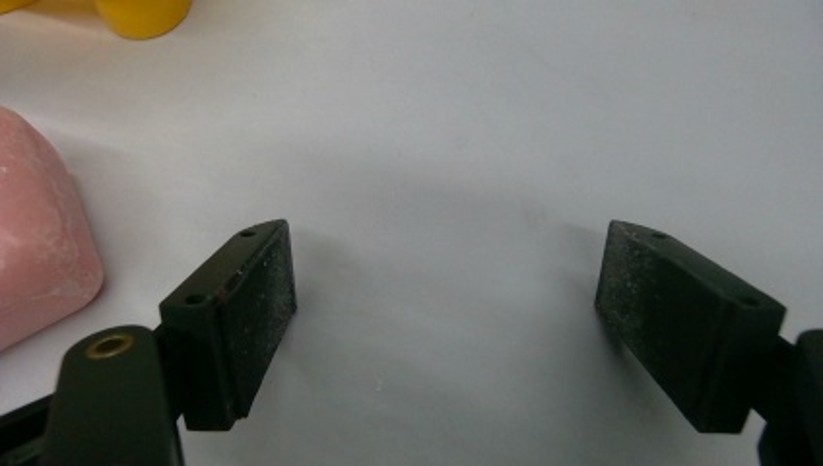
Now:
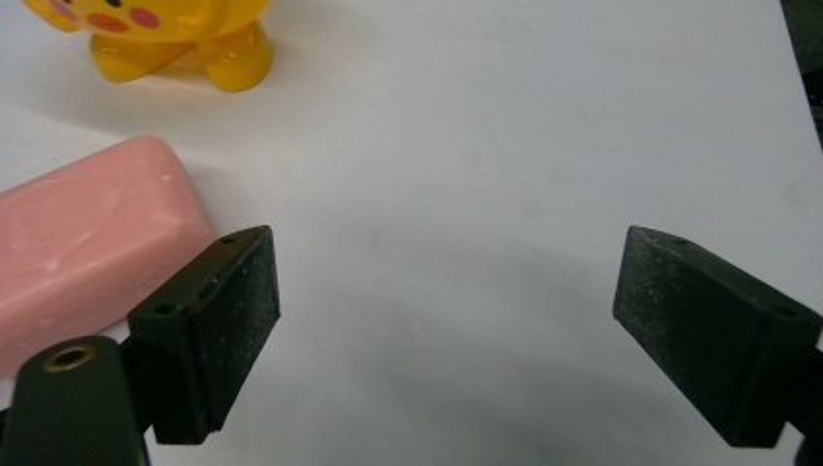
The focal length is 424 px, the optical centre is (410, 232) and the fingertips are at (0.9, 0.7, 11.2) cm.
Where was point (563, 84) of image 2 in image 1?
[569, 45]
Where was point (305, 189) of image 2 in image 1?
[230, 181]
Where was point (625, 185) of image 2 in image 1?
[647, 181]
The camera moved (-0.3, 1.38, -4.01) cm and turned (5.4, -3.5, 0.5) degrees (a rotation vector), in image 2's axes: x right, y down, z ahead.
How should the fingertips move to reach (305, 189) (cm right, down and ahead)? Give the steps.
Same point in image 1: (230, 181)
Lens distortion: small
With the camera's turn undone = (230, 181) rotated by (-5.4, 3.5, -0.5) degrees = (261, 223)
Disparity in x = 261 - 305 = -44 px
Pixels from centre = 261 - 410 = -149 px
Depth = (focal length * move right - pixels from centre * move ahead) / disparity = (424 * (-0.3) - (-149) * (-4.01)) / (-44) = (-127.2 - 597.49) / (-44) = -724.69 / (-44) = 16.5 cm
Right of the camera = (x - centre x) * depth / focal length = (305 - 410) * 16.5 / 424 = -4.1 cm
Down from the camera = (y - centre y) * depth / focal length = (189 - 232) * 16.5 / 424 = -1.7 cm
From the fingertips = (right, down, depth) - fingertips = (-4.1, -1.7, 16.5) - (0.9, 0.7, 11.2) = (-5.0, -2.4, 5.3) cm
Between the fingers? no
